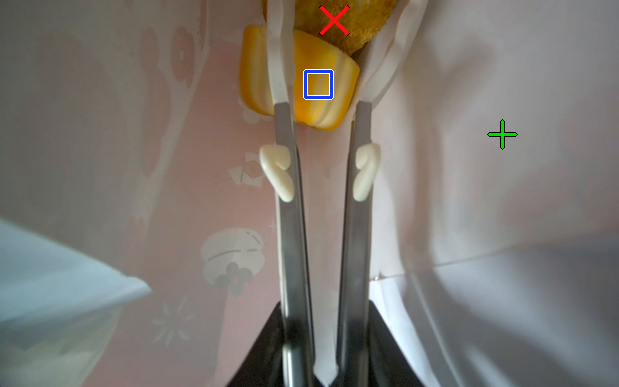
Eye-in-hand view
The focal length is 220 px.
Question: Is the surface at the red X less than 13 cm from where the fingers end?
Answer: No

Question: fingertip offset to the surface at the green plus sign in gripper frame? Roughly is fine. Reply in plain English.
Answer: 6 cm to the right, 7 cm up and 1 cm forward in the hand's frame.

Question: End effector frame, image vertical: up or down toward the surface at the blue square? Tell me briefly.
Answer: Should be up.

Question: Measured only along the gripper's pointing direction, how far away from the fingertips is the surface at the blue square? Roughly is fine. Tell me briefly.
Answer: 12 cm from the fingertips.

